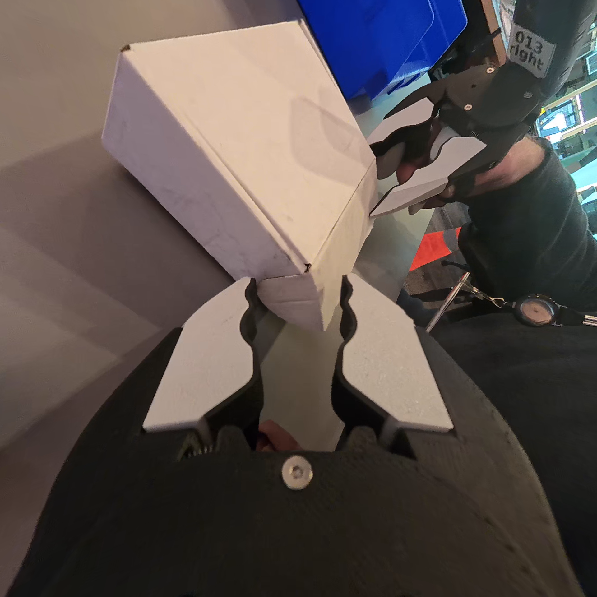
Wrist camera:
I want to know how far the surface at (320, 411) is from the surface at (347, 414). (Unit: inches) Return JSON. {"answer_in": 5.6}
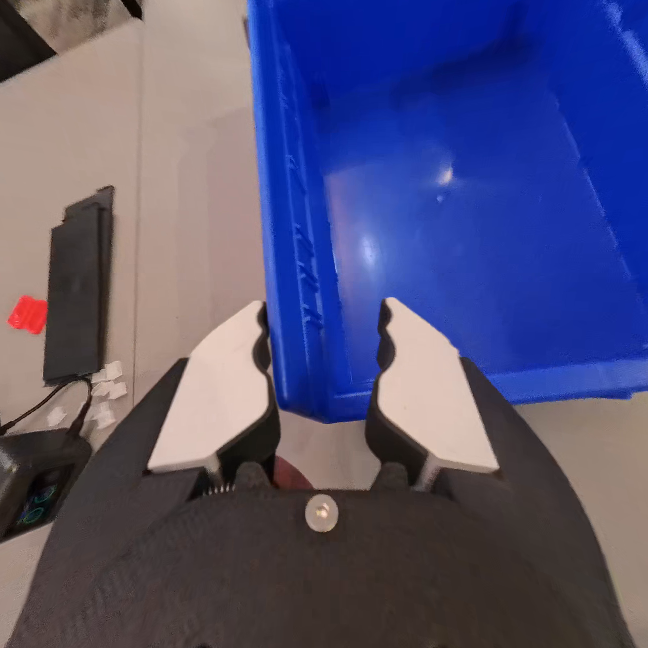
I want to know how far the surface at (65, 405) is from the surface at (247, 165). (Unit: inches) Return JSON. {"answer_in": 11.9}
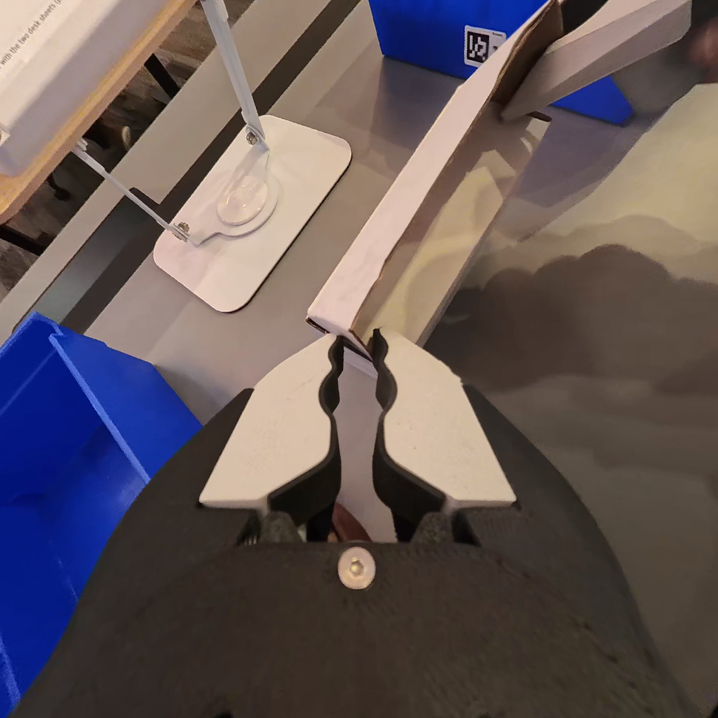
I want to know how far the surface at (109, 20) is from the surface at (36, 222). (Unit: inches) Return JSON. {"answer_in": 97.0}
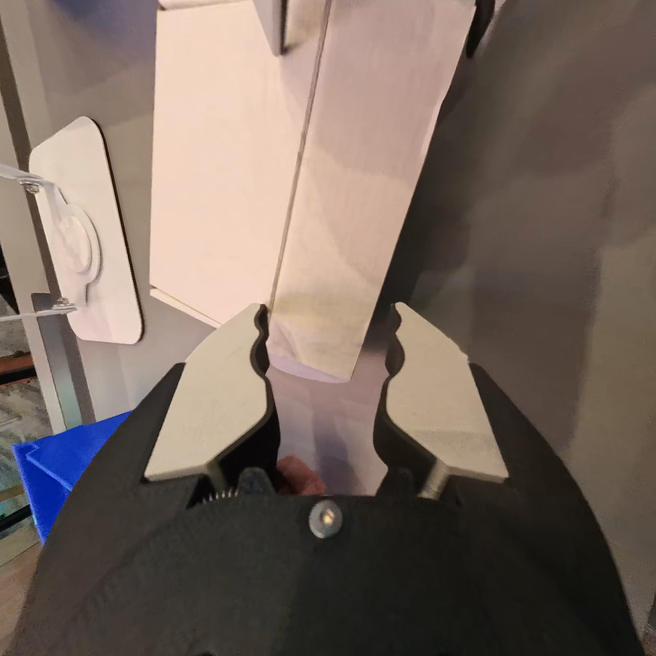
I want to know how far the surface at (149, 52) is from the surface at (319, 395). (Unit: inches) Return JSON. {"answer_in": 11.7}
